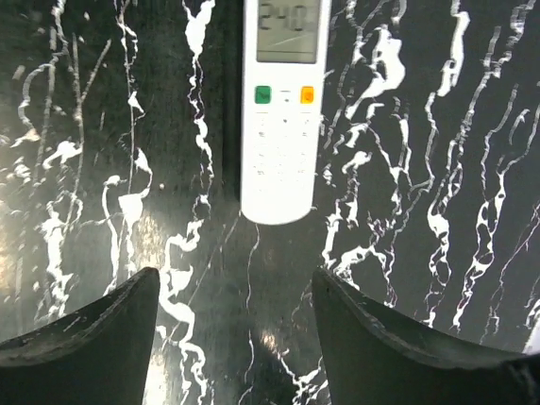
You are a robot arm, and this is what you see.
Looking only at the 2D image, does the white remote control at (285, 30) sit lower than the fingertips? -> no
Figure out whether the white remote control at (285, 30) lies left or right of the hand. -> right
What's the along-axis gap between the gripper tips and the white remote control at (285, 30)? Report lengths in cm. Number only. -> 12.7
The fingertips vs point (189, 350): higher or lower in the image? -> higher
